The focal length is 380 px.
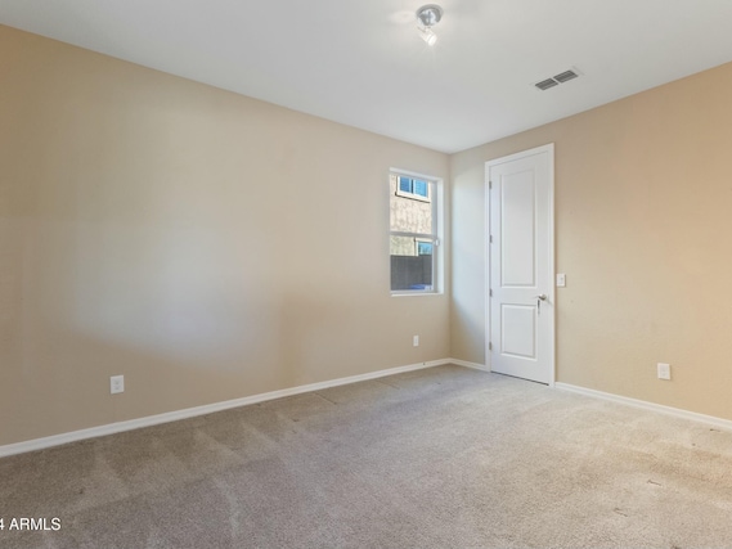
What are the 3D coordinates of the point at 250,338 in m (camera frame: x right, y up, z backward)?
(-1.00, -0.56, -3.33)

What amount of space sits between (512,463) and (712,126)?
2.85m

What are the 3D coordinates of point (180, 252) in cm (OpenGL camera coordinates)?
(-144, 17, -301)

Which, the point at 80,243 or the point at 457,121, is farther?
the point at 457,121

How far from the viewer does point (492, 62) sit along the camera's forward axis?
8.88 ft

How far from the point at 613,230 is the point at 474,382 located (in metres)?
1.96

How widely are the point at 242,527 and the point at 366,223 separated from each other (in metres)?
2.97

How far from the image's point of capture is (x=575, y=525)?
1.63 m

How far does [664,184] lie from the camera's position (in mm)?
2962

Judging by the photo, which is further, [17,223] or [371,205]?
[371,205]

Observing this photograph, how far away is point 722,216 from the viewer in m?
2.67

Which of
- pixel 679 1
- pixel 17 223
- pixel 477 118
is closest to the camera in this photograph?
pixel 679 1

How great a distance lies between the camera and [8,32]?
2.47 meters

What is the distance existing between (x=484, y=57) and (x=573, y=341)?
8.65 ft

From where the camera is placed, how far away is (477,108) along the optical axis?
3.46 metres

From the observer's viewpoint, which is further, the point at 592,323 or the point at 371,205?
the point at 371,205

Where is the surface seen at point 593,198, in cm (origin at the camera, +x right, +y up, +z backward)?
(211, 70, -341)

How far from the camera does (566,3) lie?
2.11 meters

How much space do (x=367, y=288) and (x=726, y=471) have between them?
301 cm

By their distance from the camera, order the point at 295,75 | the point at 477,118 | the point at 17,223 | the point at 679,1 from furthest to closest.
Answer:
1. the point at 477,118
2. the point at 295,75
3. the point at 17,223
4. the point at 679,1

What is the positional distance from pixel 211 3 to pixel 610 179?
3335mm

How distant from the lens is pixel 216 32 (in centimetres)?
247

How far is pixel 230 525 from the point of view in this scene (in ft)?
5.56
